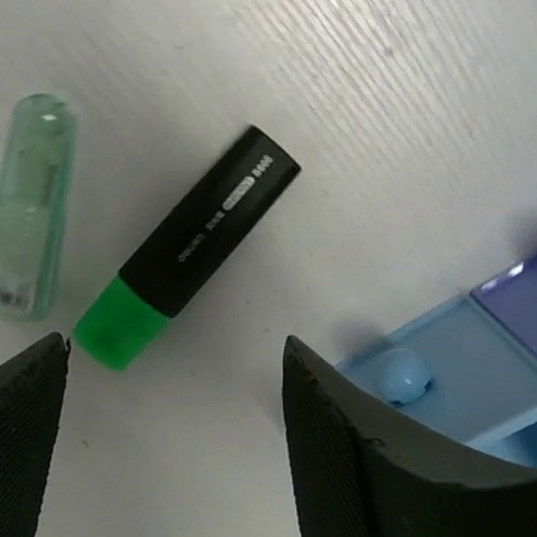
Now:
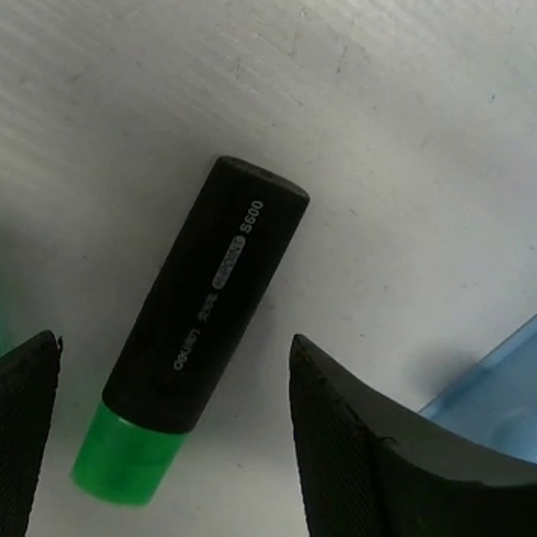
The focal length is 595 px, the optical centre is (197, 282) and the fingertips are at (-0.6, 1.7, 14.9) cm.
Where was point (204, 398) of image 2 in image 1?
[192, 292]
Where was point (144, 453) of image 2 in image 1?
[136, 323]
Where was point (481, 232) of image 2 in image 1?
[405, 235]
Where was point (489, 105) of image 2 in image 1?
[427, 147]
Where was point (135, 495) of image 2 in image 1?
[119, 357]
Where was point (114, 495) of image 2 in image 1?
[102, 352]
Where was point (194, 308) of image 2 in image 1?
[204, 220]
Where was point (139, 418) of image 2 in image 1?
[142, 291]
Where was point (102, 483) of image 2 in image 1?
[96, 340]
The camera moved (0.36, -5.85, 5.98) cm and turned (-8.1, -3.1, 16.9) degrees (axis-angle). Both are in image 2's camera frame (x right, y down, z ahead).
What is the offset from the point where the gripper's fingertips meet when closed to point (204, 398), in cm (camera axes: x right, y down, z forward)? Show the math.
Match in image 1: (192, 292)
Lens distortion: small
With the camera's turn undone = (192, 292) rotated by (8.1, 3.1, -16.9) degrees = (215, 205)
Parallax in y = 205 - 398 = -193 px
Pixels from centre = 205 - 282 = -77 px
Depth = (focal length * move down - pixels from centre * move ahead) / parallax = (595 * (-5.85) - (-77) * 5.98) / (-193) = (-3480.75 - (-460.46)) / (-193) = -3020.29 / (-193) = 15.6 cm
Right of the camera = (x - centre x) * depth / focal length = (204 - 197) * 15.6 / 595 = 0.2 cm
Down from the camera = (y - centre y) * depth / focal length = (398 - 282) * 15.6 / 595 = 3.0 cm
From the fingertips = (right, down, depth) - fingertips = (0.2, 3.0, 15.6) - (-0.6, 1.7, 14.9) = (0.8, 1.3, 0.7) cm
Would closing now pinch that exact spot? maybe
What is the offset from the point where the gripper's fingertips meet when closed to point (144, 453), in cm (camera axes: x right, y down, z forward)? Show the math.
Match in image 1: (136, 323)
Lens distortion: small
With the camera's turn undone = (136, 323) rotated by (8.1, 3.1, -16.9) degrees = (170, 251)
Parallax in y = 251 - 453 = -202 px
Pixels from centre = 251 - 282 = -31 px
Depth = (focal length * move down - pixels from centre * move ahead) / parallax = (595 * (-5.85) - (-31) * 5.98) / (-202) = (-3480.75 - (-185.38)) / (-202) = -3295.37 / (-202) = 16.3 cm
Right of the camera = (x - centre x) * depth / focal length = (144 - 197) * 16.3 / 595 = -1.5 cm
Down from the camera = (y - centre y) * depth / focal length = (453 - 282) * 16.3 / 595 = 4.7 cm
From the fingertips = (right, down, depth) - fingertips = (-1.5, 4.7, 16.3) - (-0.6, 1.7, 14.9) = (-0.9, 3.0, 1.4) cm
Would closing now pinch that exact spot? no
